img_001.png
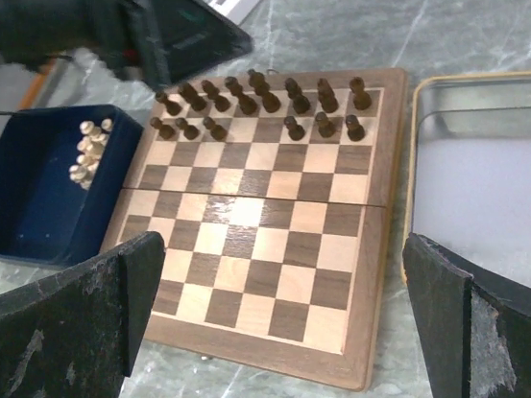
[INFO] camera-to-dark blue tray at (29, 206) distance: 55.5 cm
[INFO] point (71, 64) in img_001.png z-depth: 64.6 cm
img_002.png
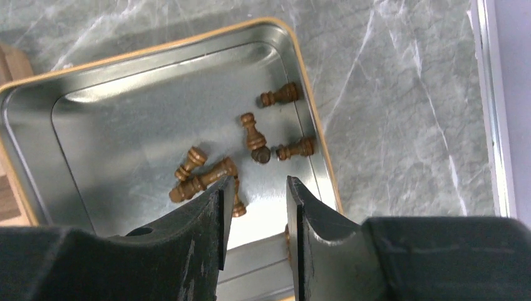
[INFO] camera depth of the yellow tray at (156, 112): 21.1 cm
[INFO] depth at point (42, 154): 18.0 cm
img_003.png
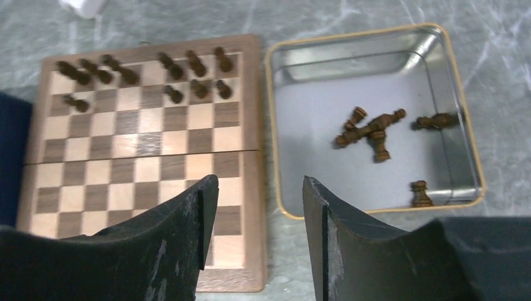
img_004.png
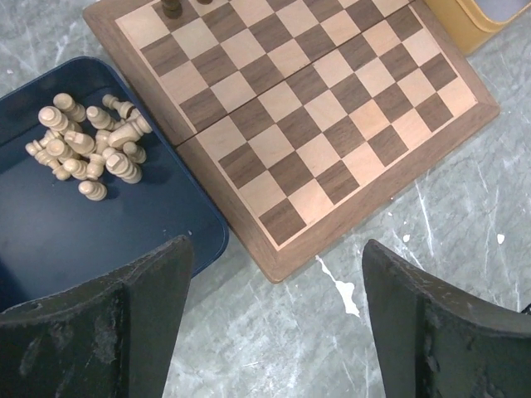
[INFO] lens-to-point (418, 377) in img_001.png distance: 30.7 cm
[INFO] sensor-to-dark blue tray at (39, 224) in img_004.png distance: 31.3 cm
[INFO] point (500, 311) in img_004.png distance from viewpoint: 7.3 cm
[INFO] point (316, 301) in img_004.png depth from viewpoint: 32.9 cm
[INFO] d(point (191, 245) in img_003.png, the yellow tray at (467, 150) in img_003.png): 26.1 cm
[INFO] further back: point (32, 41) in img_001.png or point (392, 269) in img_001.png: point (392, 269) in img_001.png
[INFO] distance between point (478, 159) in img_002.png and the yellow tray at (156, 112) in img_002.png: 29.2 cm
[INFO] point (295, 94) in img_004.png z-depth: 32.5 cm
